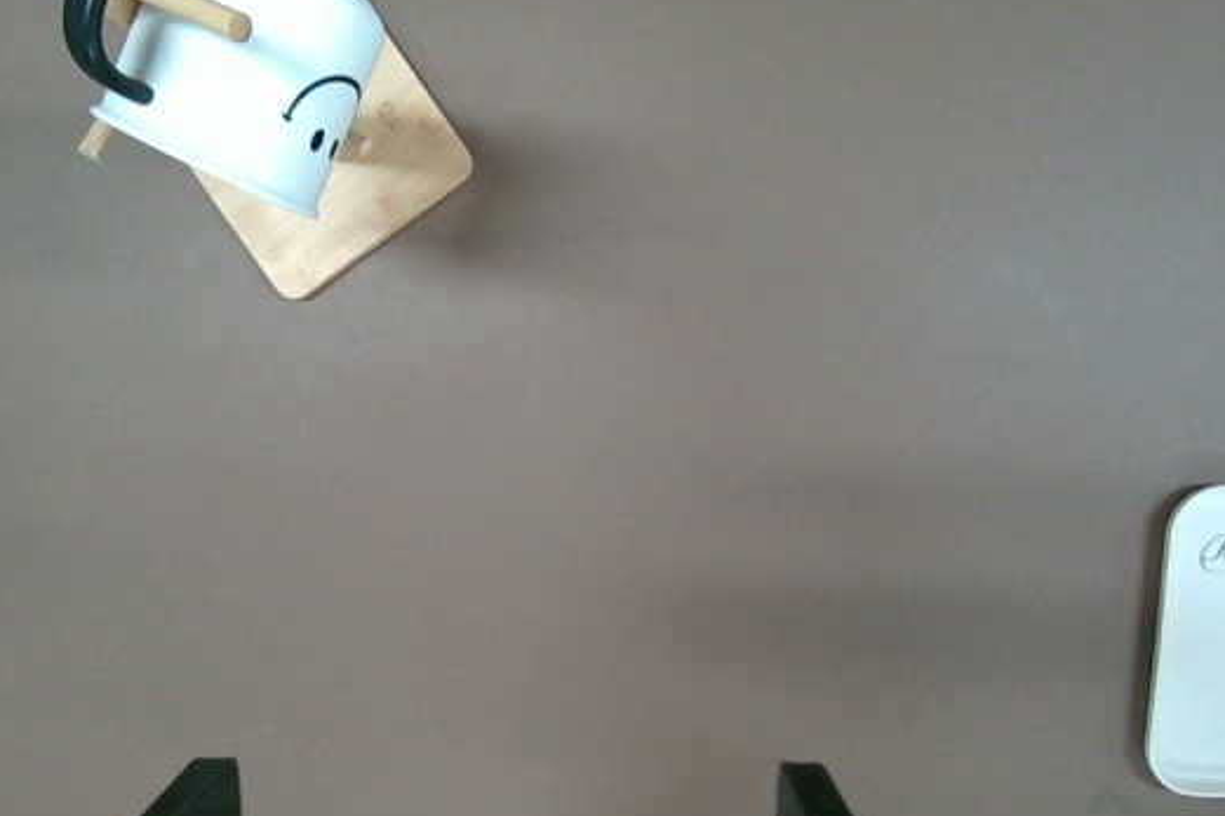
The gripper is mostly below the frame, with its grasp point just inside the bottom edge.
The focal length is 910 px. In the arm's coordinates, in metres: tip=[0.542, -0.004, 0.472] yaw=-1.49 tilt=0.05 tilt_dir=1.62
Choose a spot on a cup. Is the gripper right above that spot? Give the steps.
Cup: at (257, 95)
Where the gripper would land: (586, 496)
Gap right in the picture ~ -0.109 m
Gap up in the picture ~ 0.186 m
Picture right, in the arm's axes = (cos(yaw), sin(yaw)) = (cos(-1.49), sin(-1.49)) = (0.081, -0.997)
Picture up, in the arm's axes = (-sin(yaw), cos(yaw)) = (0.997, 0.081)
Move = gap right * picture right + gap up * picture up = -0.109 * (0.081, -0.997) + 0.186 * (0.997, 0.081) = (0.177, 0.124) m
New position = tip + move = (0.542, -0.004) + (0.177, 0.124) = (0.719, 0.120) m
Length of the move = sqrt(0.177**2 + 0.124**2) = 0.216 m
Lined up (within 0.02 m)? 0.216 >= 0.02, so no
